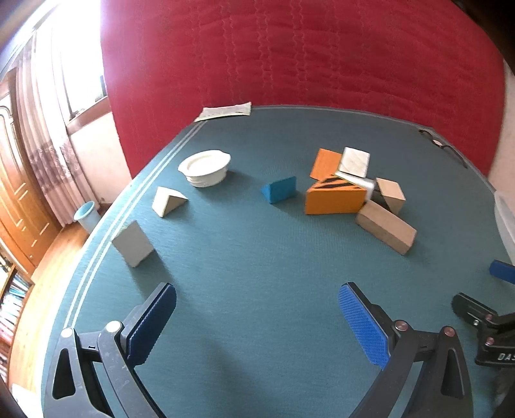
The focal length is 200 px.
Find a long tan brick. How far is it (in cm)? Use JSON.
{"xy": [385, 230], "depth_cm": 14.9}
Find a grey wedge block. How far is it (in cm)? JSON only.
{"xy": [133, 243], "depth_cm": 14.7}
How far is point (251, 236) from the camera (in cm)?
17.4
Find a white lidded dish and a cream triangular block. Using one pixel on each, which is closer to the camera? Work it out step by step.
White lidded dish: at (206, 167), depth ≈ 22.8 cm
Cream triangular block: at (168, 201), depth ≈ 19.8 cm
Depths: 19.8 < 22.8
Closer: cream triangular block
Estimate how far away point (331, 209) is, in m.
0.180
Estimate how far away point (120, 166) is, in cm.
113.1
